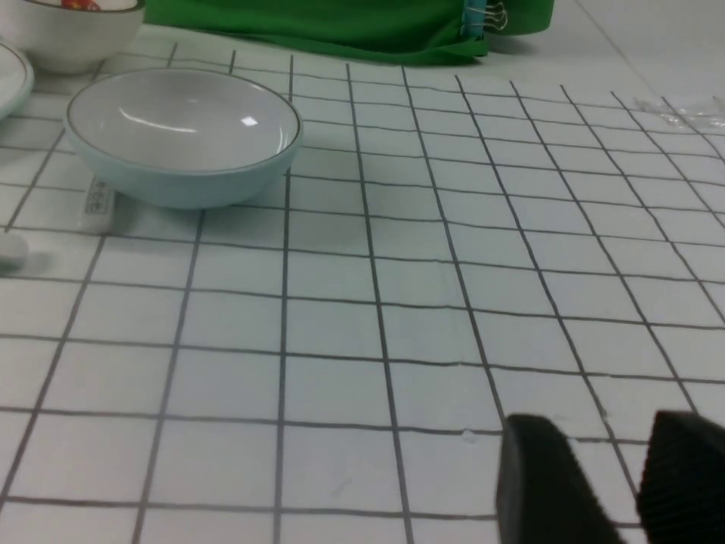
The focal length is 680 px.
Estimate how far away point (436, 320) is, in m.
0.343
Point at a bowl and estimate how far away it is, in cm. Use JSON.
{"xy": [182, 137], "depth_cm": 44.3}
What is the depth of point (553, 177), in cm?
47.4
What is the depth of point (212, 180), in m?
0.345
